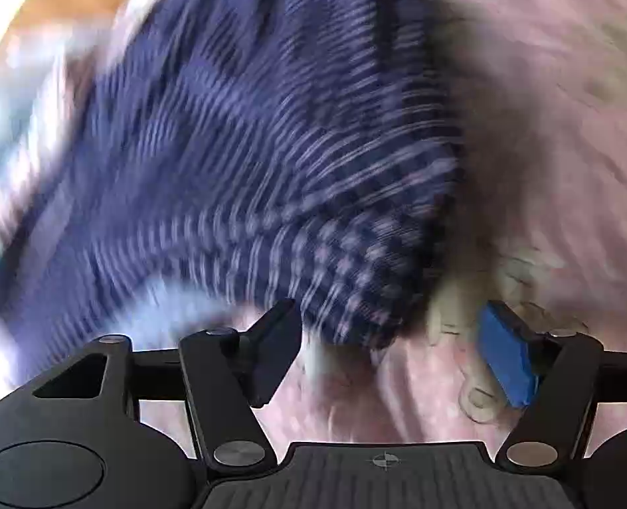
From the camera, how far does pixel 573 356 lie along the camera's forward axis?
0.259 feet

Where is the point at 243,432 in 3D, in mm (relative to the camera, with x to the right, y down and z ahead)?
(-10, 25, 67)

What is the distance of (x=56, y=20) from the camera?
31.91 inches

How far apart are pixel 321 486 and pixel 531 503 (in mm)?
25

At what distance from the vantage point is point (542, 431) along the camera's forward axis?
6.1 centimetres

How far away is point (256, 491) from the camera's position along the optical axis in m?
0.055

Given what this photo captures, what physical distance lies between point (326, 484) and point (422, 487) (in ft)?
0.037

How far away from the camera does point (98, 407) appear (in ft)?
0.227

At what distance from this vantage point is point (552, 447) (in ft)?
0.186

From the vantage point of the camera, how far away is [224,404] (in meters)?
0.074

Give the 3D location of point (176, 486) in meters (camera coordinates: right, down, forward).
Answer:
(-0.018, 0.029, 0.055)

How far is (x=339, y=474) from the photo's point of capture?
57 mm

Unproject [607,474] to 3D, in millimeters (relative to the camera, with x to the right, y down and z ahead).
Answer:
(35, 29, 49)

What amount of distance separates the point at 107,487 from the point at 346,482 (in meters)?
0.030

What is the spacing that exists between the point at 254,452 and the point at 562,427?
4.2cm

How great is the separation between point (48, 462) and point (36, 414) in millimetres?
12

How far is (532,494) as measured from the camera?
4.9cm
